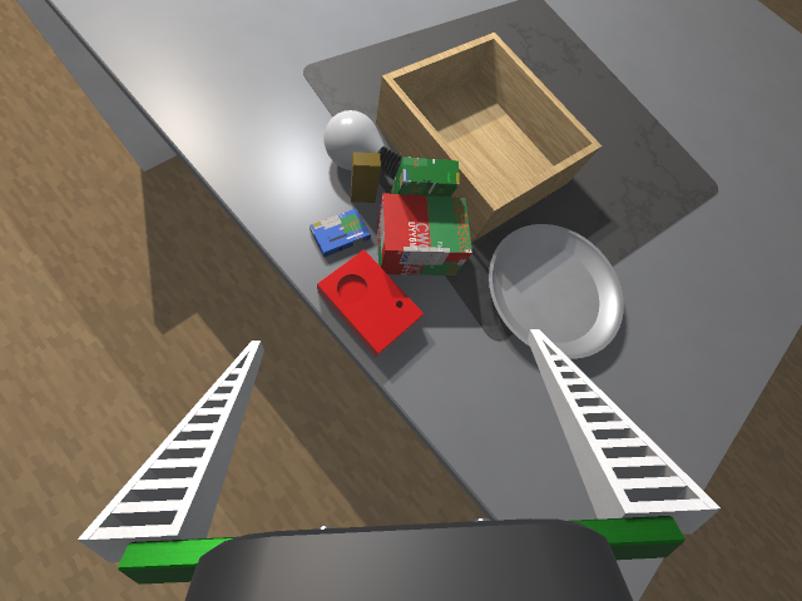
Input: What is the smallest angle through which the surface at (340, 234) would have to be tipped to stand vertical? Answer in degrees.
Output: About 90°.
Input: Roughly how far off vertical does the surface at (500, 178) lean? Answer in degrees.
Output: About 90°.
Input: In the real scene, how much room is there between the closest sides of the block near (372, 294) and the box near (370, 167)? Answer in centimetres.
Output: About 7 cm.
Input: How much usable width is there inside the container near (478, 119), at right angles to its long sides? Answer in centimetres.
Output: About 15 cm.
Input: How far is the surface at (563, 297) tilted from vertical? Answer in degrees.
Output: About 90°.
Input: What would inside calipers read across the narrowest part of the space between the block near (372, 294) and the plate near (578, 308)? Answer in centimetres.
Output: About 8 cm.
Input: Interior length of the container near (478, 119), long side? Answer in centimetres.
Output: About 17 cm.
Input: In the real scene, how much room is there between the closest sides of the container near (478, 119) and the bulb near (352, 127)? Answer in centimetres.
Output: About 2 cm.
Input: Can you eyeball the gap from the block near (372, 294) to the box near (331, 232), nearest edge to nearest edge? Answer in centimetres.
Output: About 2 cm.
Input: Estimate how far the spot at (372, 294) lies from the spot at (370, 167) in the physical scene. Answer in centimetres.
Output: About 12 cm.
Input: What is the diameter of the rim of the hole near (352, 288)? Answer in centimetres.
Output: About 3 cm.
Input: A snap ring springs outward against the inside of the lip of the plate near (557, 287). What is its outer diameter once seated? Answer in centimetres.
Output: About 15 cm.
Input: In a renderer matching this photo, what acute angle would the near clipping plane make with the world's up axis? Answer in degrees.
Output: About 68°.
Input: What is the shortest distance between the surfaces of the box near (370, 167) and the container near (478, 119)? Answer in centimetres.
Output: About 6 cm.
